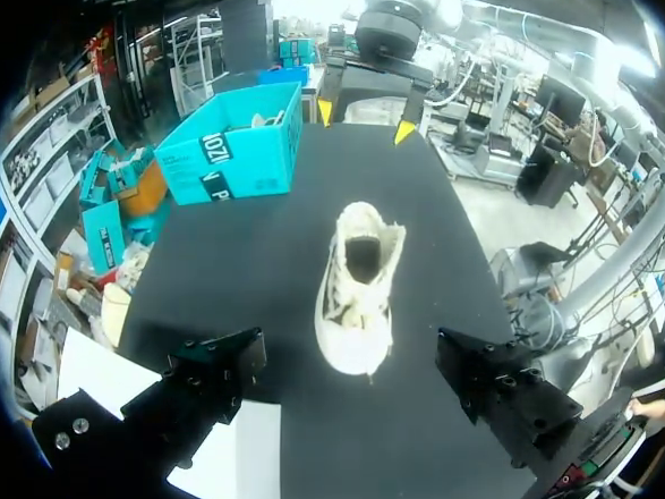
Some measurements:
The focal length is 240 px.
1. Looking at this photo, would you say the teal shoebox at <235, 152> is nearer to the camera than the shoe at <359, 287>? Answer yes or no.
no
2. Check whether the distance from the camera to the point at <358, 117> is below 71 centimetres. Answer yes or no.
no
3. Compute the depth of the point at <446, 74> in camera coordinates. Round it. Say it as you would aloud.
two hundred eighty-one centimetres
4. Is the point at <400, 45> more in the foreground than the point at <492, 201>? Answer yes or no.
yes
5. Work out how far the point at <373, 109> is from the camera's viewpoint. Round it. Say it as you would aloud.
one hundred twenty-three centimetres
6. Which lies at the greater depth: the point at <360, 79> or the point at <190, 93>?
the point at <190, 93>
